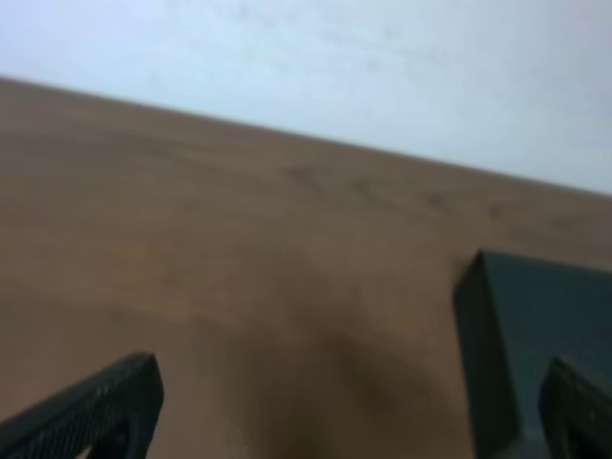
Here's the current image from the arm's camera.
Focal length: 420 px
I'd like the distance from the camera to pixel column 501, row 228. 54.7 centimeters
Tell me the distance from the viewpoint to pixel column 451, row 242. 51.6 centimeters
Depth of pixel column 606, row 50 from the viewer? 52.4 centimeters
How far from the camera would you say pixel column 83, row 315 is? 39.1 centimeters
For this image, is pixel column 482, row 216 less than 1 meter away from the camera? Yes
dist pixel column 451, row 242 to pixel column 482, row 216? 8.5 centimeters
